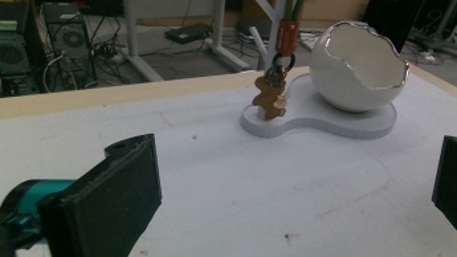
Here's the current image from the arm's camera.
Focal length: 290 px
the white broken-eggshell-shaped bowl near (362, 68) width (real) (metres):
0.13
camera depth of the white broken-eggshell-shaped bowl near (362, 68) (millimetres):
445
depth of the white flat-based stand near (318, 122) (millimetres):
382
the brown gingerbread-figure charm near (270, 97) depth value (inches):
13
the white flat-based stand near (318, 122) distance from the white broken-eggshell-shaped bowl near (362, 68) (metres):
0.13
